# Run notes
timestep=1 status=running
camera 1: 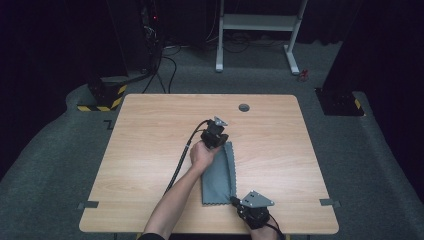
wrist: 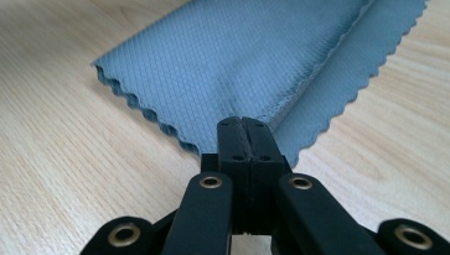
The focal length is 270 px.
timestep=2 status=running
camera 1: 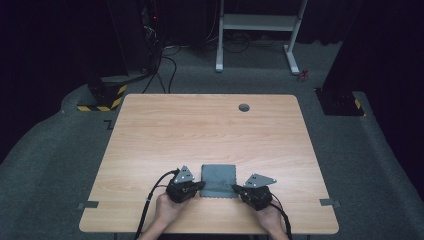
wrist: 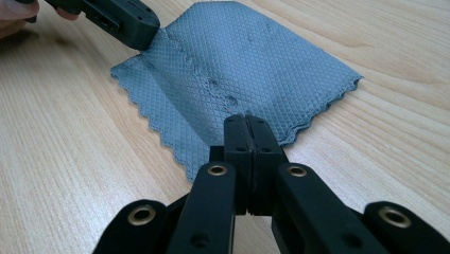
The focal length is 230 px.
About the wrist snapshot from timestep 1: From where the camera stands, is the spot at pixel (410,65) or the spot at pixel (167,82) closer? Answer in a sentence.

The closer one is the spot at pixel (167,82).

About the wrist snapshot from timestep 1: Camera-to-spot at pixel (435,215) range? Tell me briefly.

About 11.1cm from the camera.

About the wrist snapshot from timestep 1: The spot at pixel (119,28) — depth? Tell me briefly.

18.5cm from the camera.

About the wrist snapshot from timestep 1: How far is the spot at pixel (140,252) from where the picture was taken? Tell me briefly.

Estimated at 5.2cm.

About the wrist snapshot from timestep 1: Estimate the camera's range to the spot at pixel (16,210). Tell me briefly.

Estimated at 10.9cm.

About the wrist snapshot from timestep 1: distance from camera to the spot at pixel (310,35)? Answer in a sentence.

I'd estimate 18.1cm.

